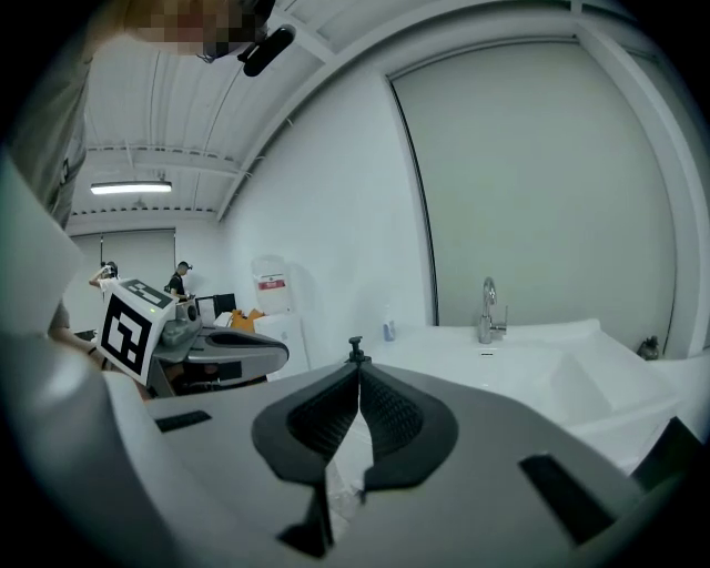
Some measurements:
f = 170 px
In this image, the depth of the surface at (358, 172) is roughly 853 millimeters.
Seen from the camera, the surface at (490, 310) lies at a depth of 519 millimeters.
Checking the surface at (407, 301) against the surface at (287, 276), the one with less depth is the surface at (407, 301).
The z-distance from the camera to the surface at (267, 296) is 1169 millimeters.
As far as I can tell, the surface at (437, 256) is 790 millimeters from the camera.
In camera coordinates, the surface at (229, 279) has a depth of 2912 millimeters.
